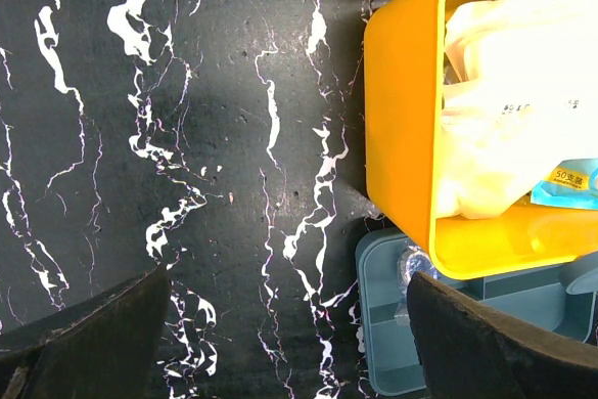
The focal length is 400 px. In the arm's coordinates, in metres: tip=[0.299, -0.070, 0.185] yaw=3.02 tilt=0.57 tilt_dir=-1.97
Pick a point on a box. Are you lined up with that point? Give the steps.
Box: at (401, 129)
Going straight down, the gripper lands at: (252, 178)
Offset right in the picture ~ 0.080 m
Offset up in the picture ~ 0.043 m
Picture right, in the arm's axes = (cos(yaw), sin(yaw)) = (cos(3.02), sin(3.02)) = (-0.993, 0.121)
Picture up, in the arm's axes = (-sin(yaw), cos(yaw)) = (-0.121, -0.993)
Move = offset right * picture right + offset up * picture up = 0.080 * (-0.993, 0.121) + 0.043 * (-0.121, -0.993) = (-0.085, -0.033) m
New position = tip + move = (0.299, -0.070) + (-0.085, -0.033) = (0.214, -0.103) m
Distance to move = sqrt((-0.085)**2 + (-0.033)**2) = 0.091 m
Lined up (within 0.02 m)? 0.091 >= 0.02, so no
